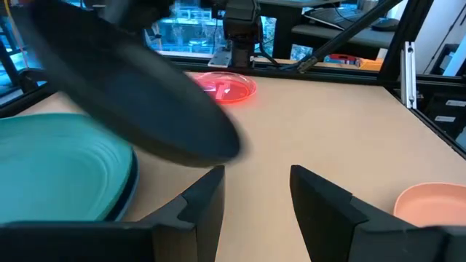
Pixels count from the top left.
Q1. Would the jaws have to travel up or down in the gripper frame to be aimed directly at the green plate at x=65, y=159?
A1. down

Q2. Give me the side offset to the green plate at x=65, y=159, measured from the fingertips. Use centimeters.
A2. 22.6 centimeters to the left

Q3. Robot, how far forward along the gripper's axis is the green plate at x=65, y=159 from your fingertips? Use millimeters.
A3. 171 millimeters

